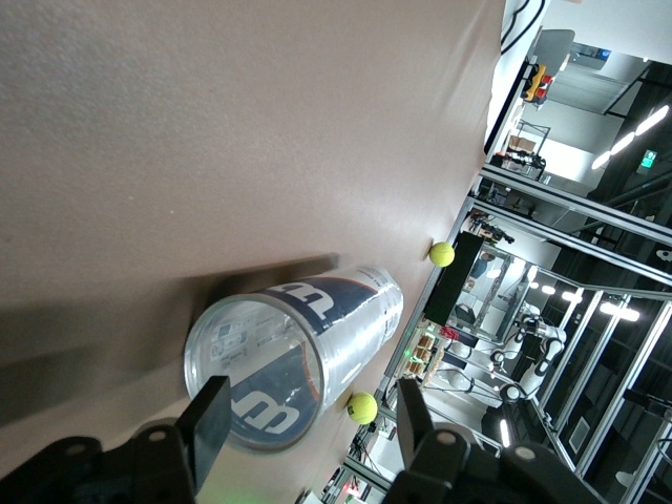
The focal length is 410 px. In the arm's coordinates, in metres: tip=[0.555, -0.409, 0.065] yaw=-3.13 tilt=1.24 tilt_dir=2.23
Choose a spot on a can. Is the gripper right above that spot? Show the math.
Can: at (290, 343)
Where the gripper would land: (178, 331)
Gap right in the image ≈ 0.040 m
Gap up in the image ≈ -0.067 m
Image right, in the arm's axes = (cos(yaw), sin(yaw)) = (cos(-3.13), sin(-3.13)) = (-1.000, -0.012)
Image up, in the arm's axes = (-sin(yaw), cos(yaw)) = (0.012, -1.000)
Move = gap right × image right + gap up × image up = 0.040 × (-1.000, -0.012) + (-0.067) × (0.012, -1.000) = (-0.041, 0.067) m
Target = tip + move = (0.555, -0.409) + (-0.041, 0.067) = (0.514, -0.342) m
Distance to move = √((-0.041)² + 0.067²) = 0.079 m
Lined up (within 0.02 m)? 0.079 ≥ 0.02, so no
